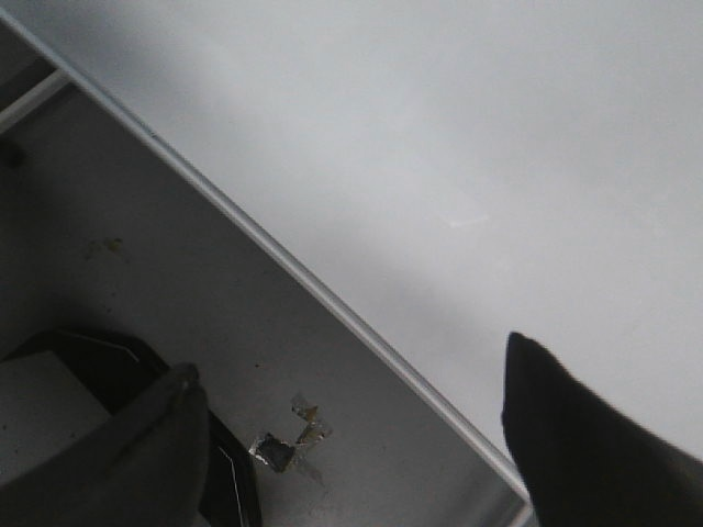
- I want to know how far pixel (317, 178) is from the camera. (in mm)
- Approximately 385 mm.
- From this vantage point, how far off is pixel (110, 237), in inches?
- Maybe 45.8 in.
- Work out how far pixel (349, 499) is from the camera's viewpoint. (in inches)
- It's 41.3 in away.
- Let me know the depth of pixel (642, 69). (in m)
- I'd say 0.248 m.
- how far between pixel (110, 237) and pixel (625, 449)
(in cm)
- I'd say 121.8 cm.
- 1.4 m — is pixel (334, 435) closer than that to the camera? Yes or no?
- Yes
